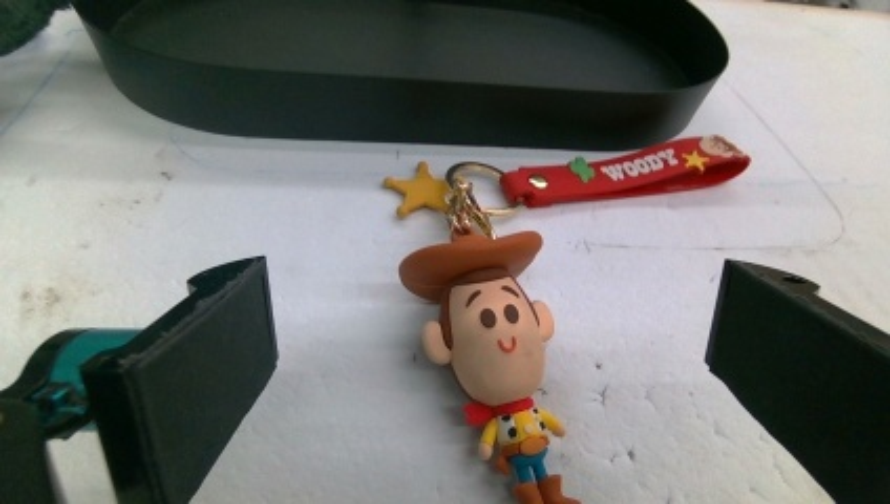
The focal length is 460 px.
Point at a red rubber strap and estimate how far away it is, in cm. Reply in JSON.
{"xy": [687, 162], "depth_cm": 18.3}
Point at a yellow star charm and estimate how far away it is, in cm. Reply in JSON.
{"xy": [425, 190], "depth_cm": 16.9}
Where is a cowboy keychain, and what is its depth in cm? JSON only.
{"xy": [490, 332], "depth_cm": 11.2}
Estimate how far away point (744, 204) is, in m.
0.192
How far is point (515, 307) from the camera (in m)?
0.116
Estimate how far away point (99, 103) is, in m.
0.181
